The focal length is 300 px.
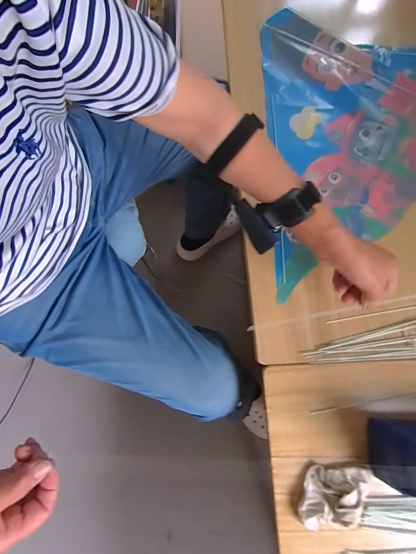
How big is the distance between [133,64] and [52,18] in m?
0.067

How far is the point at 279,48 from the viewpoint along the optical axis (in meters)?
0.574

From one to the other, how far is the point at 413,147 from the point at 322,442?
0.503 meters

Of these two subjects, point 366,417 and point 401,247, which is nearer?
point 366,417

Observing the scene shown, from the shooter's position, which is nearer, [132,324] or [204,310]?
[132,324]

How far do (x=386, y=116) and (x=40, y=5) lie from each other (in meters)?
0.587

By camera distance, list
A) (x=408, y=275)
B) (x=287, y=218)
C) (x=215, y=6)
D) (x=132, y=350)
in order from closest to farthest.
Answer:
1. (x=287, y=218)
2. (x=132, y=350)
3. (x=408, y=275)
4. (x=215, y=6)

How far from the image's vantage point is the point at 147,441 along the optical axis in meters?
0.982

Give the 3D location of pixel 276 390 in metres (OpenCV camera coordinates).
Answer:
(0.096, 0.161, 0.440)

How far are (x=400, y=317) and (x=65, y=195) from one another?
1.680 ft

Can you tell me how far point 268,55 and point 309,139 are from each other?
202 mm

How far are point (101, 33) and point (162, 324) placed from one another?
0.371 metres

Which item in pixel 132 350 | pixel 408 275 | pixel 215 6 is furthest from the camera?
pixel 215 6

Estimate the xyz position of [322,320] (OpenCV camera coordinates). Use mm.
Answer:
(173, 66, 466)

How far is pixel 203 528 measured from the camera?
84.4 cm

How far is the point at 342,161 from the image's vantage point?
527 mm

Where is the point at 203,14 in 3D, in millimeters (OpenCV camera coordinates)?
(-15, -772, 847)

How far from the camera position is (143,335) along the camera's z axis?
0.446 m

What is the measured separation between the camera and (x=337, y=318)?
466mm

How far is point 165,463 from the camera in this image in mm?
947

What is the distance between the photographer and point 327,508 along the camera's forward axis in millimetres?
400

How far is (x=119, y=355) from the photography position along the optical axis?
42.9 cm

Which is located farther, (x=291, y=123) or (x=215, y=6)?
(x=215, y=6)
